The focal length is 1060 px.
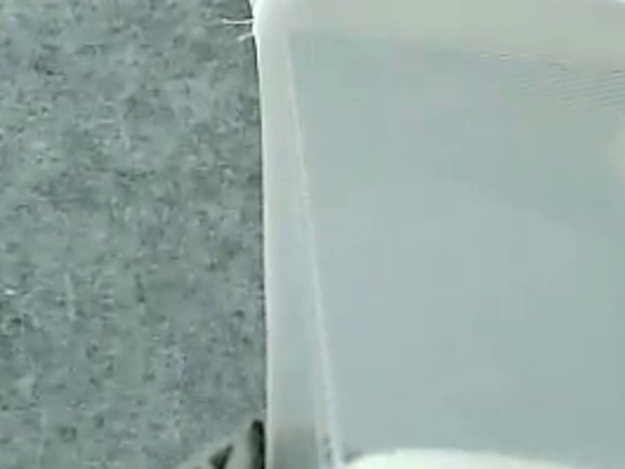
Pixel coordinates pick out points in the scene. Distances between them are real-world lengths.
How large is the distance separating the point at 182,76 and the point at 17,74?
3.8 cm

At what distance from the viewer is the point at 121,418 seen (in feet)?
0.811

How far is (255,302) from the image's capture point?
253 millimetres

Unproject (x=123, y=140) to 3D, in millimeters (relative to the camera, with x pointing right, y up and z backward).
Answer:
(-44, 22, -259)

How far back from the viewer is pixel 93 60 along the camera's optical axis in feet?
0.863

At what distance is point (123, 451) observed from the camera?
0.806 ft

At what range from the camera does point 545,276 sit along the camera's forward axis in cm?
24.0

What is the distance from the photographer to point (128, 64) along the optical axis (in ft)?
0.863

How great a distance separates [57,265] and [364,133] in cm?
7.8

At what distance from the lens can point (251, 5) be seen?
0.264m

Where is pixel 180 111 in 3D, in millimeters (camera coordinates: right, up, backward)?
(-31, 29, -261)

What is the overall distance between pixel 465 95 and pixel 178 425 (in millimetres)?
102

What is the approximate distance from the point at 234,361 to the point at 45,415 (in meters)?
0.045

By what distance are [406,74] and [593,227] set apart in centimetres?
5.6

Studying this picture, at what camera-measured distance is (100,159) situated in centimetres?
25.8

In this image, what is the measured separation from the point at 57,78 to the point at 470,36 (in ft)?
0.322

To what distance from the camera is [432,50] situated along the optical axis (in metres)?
0.256

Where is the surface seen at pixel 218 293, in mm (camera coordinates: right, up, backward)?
(-22, -14, -253)
